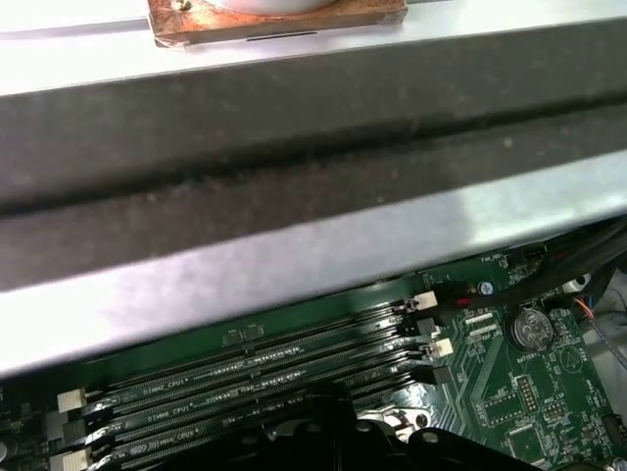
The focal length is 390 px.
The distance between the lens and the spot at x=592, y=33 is 3.6 cm.
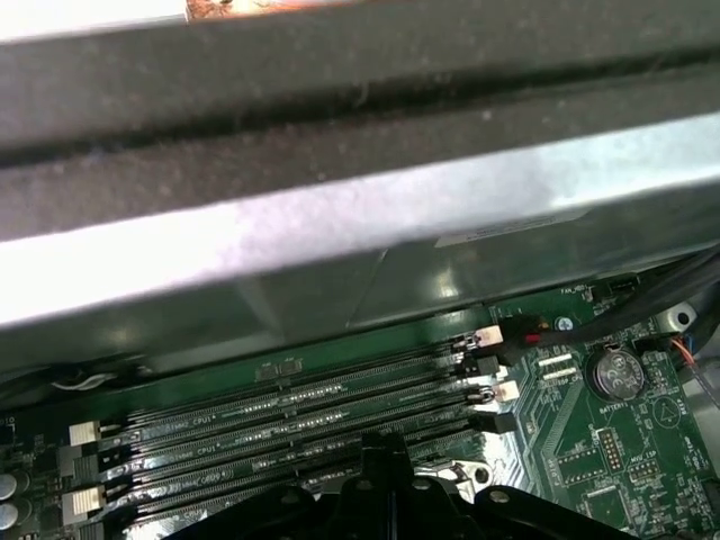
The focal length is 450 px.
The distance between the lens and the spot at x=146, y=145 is 2.9 cm.
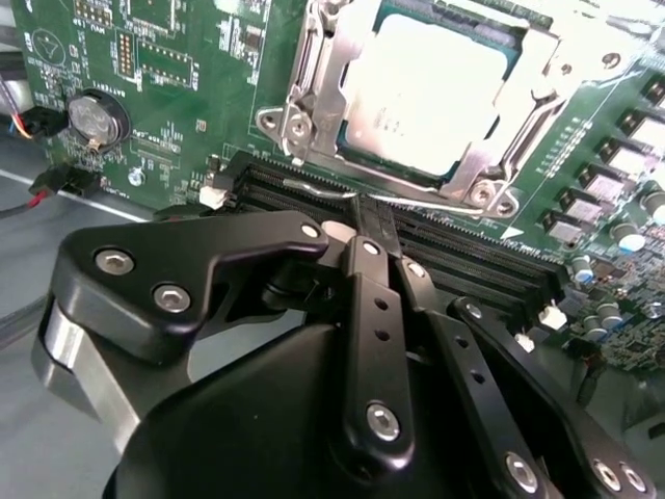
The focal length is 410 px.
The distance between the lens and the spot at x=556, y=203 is 15.0 cm.
